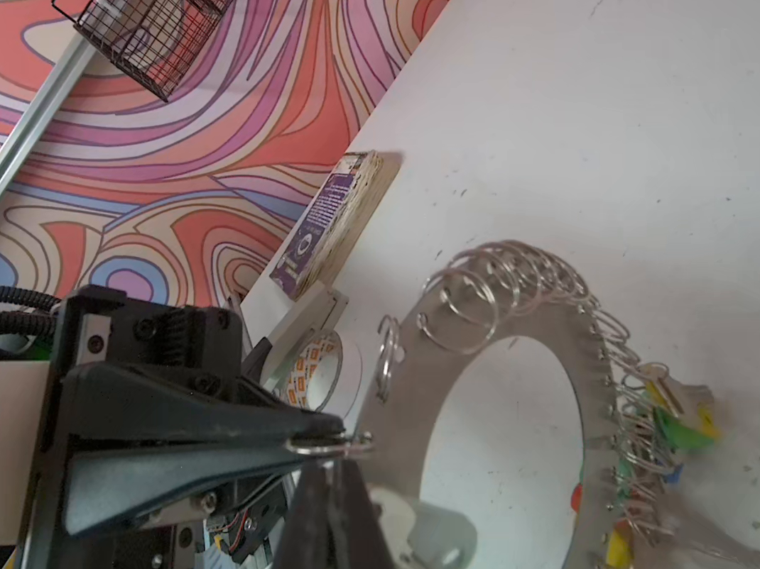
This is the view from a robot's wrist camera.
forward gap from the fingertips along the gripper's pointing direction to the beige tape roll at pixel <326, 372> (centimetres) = 28.6
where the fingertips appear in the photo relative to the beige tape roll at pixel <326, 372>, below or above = below
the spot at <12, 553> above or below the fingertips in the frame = below
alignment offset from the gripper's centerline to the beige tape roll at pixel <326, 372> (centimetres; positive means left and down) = 0.4, 24.4
